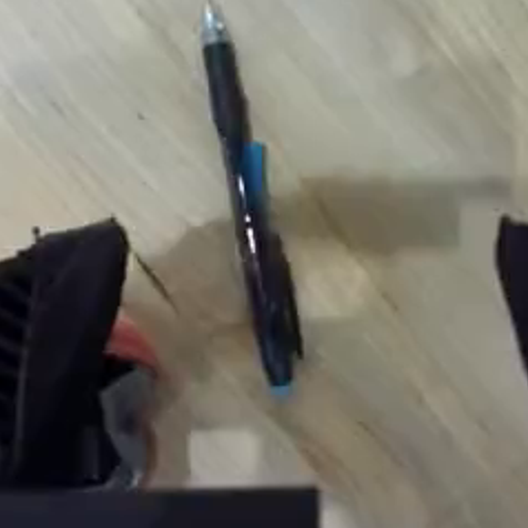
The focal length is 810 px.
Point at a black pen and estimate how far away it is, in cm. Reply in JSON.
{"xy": [260, 245], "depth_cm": 29.7}
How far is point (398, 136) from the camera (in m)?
0.305
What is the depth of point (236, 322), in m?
0.303
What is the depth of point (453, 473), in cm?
30.0
